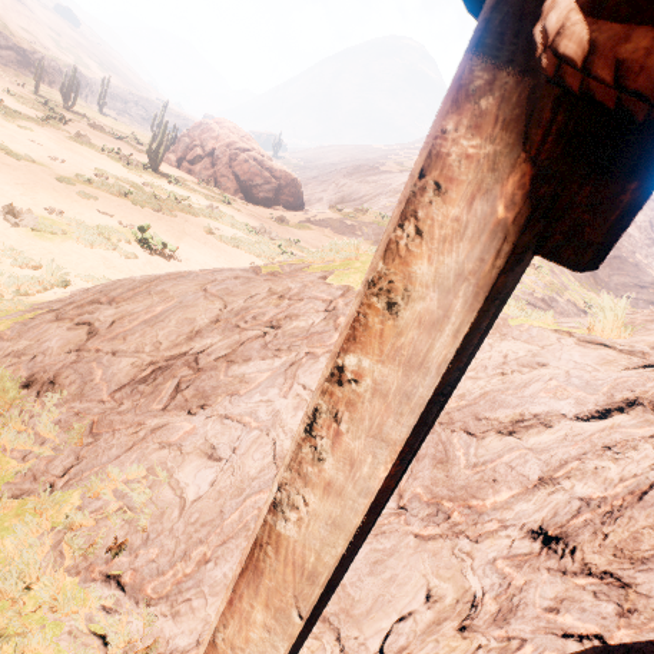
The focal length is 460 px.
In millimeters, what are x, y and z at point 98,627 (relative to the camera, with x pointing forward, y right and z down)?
(2572, -1376, 1802)

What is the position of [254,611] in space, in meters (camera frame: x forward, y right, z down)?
(1.19, -0.20, 0.77)

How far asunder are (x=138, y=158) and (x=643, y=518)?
33.6 metres

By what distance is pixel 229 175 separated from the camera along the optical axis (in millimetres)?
34524

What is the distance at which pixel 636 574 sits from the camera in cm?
241

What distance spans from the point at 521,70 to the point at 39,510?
3.78 meters

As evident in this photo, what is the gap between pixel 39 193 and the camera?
12120 mm

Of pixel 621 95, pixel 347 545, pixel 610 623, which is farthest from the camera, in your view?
pixel 610 623

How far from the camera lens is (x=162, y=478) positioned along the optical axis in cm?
316

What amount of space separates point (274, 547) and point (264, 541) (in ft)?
0.11

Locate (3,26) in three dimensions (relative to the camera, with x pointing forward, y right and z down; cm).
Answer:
(5550, -4065, -3762)

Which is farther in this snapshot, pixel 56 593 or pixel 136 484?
pixel 136 484

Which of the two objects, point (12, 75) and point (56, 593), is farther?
point (12, 75)

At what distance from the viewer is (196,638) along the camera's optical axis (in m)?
2.60

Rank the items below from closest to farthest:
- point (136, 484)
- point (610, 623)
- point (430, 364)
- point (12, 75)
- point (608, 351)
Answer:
point (430, 364) < point (610, 623) < point (136, 484) < point (608, 351) < point (12, 75)

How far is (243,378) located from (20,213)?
27.7 ft

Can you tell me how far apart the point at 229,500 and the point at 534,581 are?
1.87m

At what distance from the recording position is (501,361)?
3567mm

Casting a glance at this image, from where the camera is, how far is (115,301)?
15.8 ft

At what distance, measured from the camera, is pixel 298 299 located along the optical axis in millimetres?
4469

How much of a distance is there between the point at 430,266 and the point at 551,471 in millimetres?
2581

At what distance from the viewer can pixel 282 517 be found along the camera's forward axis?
1096 mm

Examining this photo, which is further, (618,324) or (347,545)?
(618,324)
